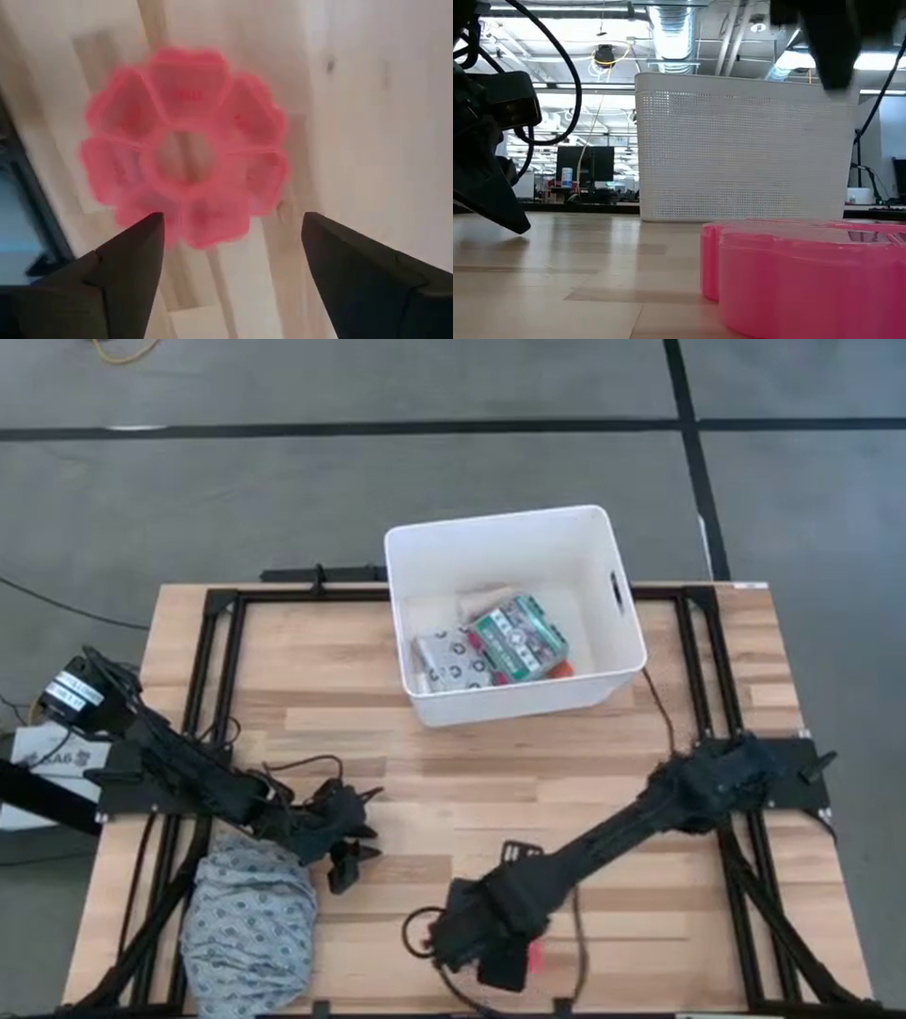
Input: By how much, and which way, is the pink round disc seen at (185, 146) off to the side of the gripper? No need to be exact.
Output: 2 cm to the left or so.
Input: How far forward must the end effector still travel before its fingertips come level with the pink round disc seen at (185, 146)? No need to be exact.
Output: 10 cm.
